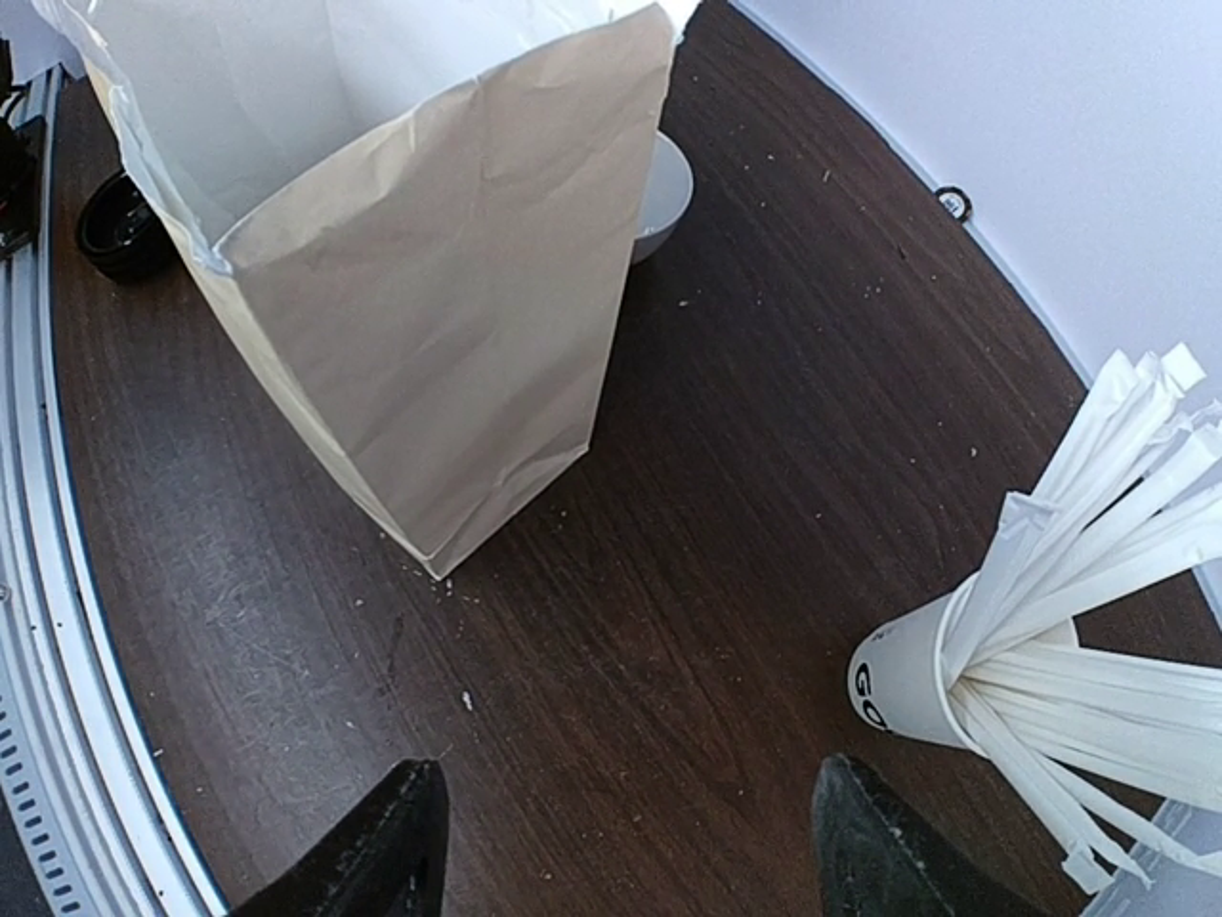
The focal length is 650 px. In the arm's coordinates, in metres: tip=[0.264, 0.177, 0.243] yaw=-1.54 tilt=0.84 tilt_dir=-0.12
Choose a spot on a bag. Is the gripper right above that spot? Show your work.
Bag: pixel (396, 186)
Spot straight below the gripper: (560, 746)
Gap right in the picture ≈ -0.043 m
Gap up in the picture ≈ 0.099 m
Picture right, in the arm's axes = (cos(yaw), sin(yaw)) = (cos(-1.54), sin(-1.54)) = (0.031, -1.000)
Picture up, in the arm's axes = (-sin(yaw), cos(yaw)) = (1.000, 0.031)
Move = gap right * picture right + gap up * picture up = -0.043 * (0.031, -1.000) + 0.099 * (1.000, 0.031) = (0.098, 0.046) m
New position = tip + move = (0.264, 0.177) + (0.098, 0.046) = (0.362, 0.223) m
Length of the move = sqrt(0.098^2 + 0.046^2) = 0.108 m
Lined up (within 0.02 m)? 0.108 >= 0.02, so no
